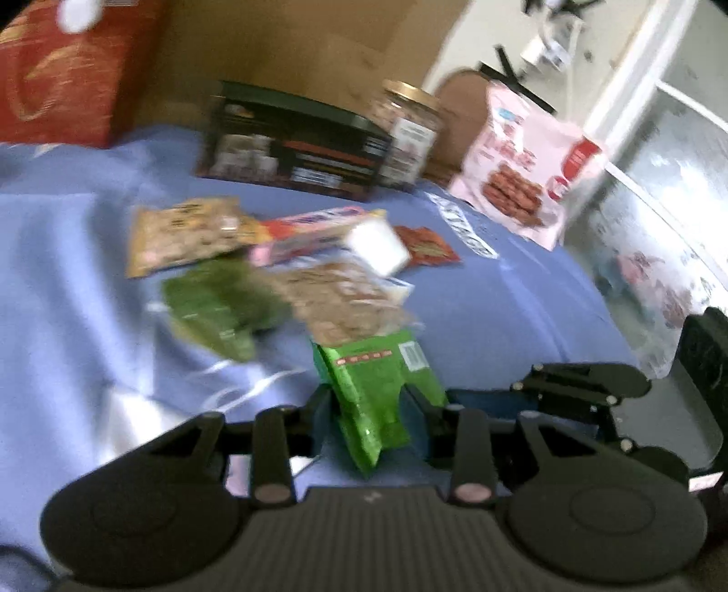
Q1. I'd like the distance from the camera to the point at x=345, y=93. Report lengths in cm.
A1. about 43.1 centimetres

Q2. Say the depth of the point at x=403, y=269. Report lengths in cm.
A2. about 29.8 centimetres

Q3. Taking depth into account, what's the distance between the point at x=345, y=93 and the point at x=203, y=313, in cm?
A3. about 42.9 centimetres

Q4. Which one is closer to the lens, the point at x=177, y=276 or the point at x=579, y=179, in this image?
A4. the point at x=177, y=276

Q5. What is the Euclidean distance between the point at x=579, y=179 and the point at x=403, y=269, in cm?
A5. about 41.1 centimetres

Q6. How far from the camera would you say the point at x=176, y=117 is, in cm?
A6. about 34.8 centimetres

